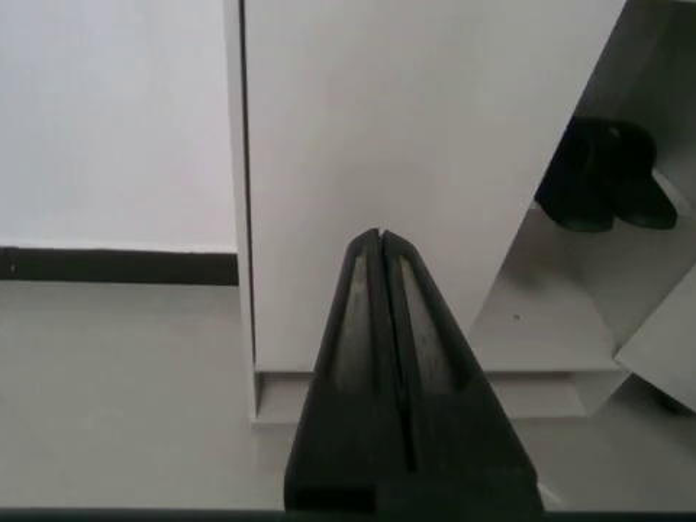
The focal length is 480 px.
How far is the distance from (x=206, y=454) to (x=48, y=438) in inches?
7.73

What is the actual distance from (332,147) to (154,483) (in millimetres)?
465

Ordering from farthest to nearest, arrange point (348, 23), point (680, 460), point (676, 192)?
point (680, 460) → point (676, 192) → point (348, 23)

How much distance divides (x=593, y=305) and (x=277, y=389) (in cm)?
46.0

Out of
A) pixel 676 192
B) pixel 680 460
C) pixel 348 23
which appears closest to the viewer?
pixel 348 23

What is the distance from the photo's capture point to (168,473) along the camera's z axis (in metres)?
0.565

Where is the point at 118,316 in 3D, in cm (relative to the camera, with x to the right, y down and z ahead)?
(-34.9, 8.5, 70.9)

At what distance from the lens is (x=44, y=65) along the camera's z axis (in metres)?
0.539

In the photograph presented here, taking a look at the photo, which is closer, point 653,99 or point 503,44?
point 503,44

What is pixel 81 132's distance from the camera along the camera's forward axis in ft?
1.950

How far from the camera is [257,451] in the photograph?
0.597 meters

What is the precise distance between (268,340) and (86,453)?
305 millimetres

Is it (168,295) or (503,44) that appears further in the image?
(168,295)

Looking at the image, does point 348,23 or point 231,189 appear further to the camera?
point 231,189

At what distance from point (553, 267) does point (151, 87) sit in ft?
1.988

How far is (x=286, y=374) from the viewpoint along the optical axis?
0.670m

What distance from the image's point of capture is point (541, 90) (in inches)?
12.78

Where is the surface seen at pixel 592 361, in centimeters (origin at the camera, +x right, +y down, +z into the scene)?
(31.1, 12.9, 60.5)

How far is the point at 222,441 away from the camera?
60.0 centimetres

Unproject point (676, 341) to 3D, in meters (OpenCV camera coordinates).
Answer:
(0.373, 0.092, 0.539)

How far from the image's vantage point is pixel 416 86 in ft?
1.020

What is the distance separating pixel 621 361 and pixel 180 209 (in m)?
0.628

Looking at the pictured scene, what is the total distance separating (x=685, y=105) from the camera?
53.3 centimetres
